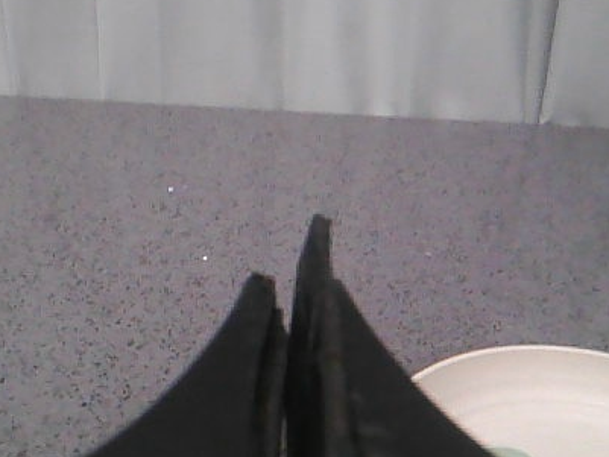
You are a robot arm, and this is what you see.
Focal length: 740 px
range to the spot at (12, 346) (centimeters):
43
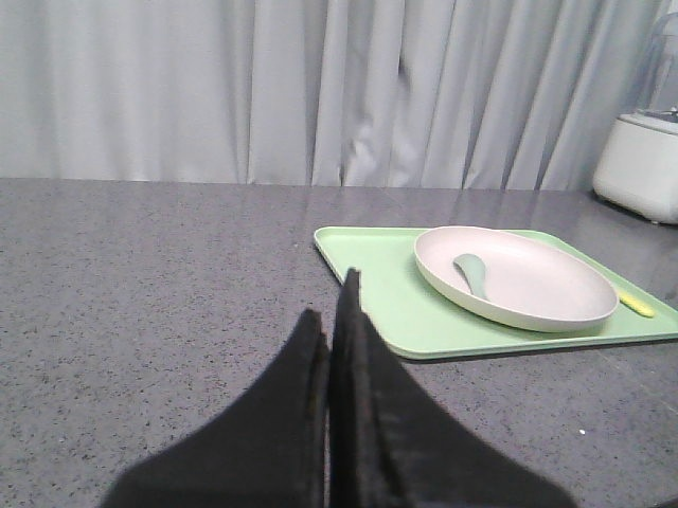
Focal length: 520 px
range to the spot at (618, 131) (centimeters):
101
